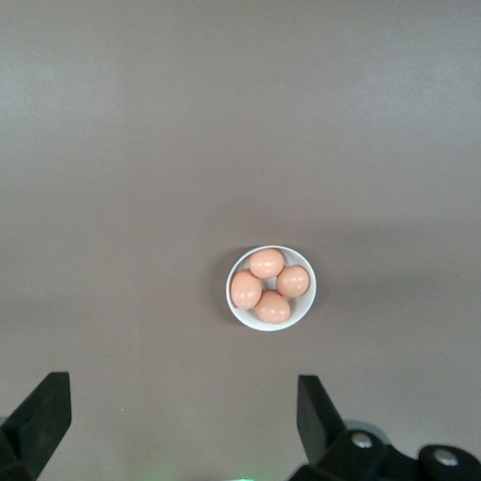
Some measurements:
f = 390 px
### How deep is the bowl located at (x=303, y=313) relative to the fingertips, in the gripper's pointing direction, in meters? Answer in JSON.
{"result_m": 0.347}

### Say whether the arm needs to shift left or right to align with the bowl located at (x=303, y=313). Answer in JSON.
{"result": "right"}

